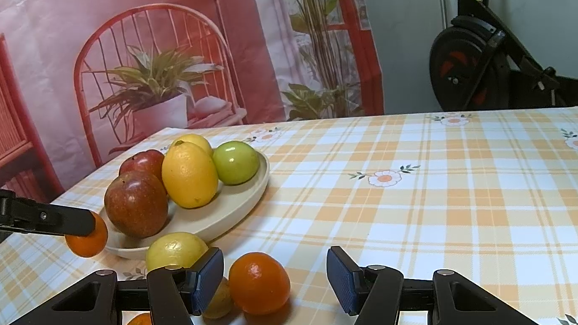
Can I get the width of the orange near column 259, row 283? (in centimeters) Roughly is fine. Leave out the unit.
4
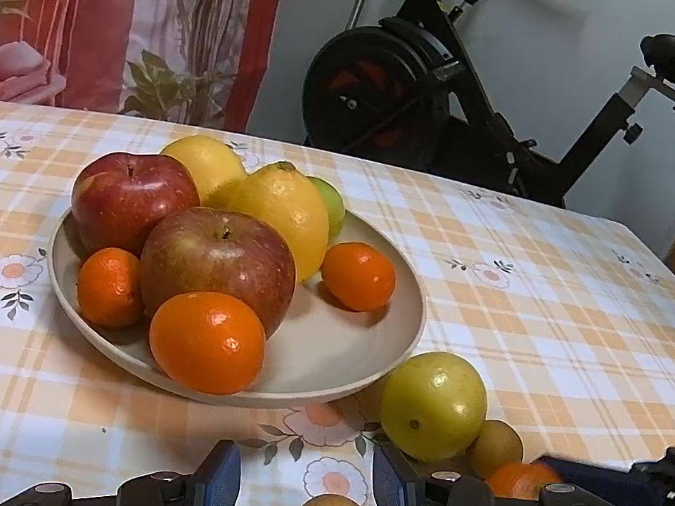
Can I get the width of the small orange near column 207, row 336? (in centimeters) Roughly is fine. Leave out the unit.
4
